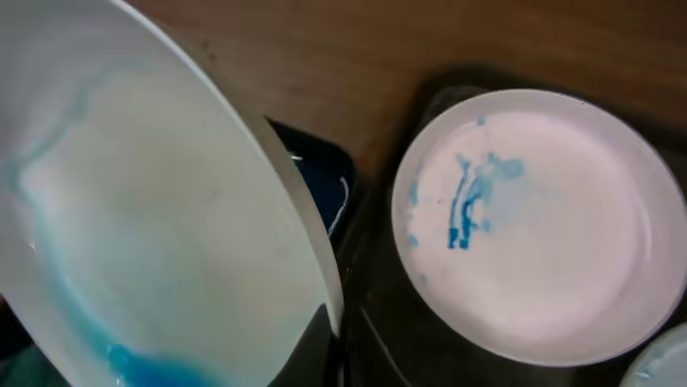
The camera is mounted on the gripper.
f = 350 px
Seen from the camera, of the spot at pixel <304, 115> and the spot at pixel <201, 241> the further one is the spot at pixel <304, 115>.
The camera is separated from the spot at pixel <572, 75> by 11.2 inches.
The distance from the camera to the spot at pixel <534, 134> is 10.6 inches.
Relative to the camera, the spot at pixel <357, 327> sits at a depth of 3.0 inches.
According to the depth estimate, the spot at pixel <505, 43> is 11.8 inches from the camera.
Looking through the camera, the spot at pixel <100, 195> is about 5.1 inches away.
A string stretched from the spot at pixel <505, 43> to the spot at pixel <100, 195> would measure 12.5 inches.
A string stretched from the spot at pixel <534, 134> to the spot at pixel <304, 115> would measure 7.3 inches.
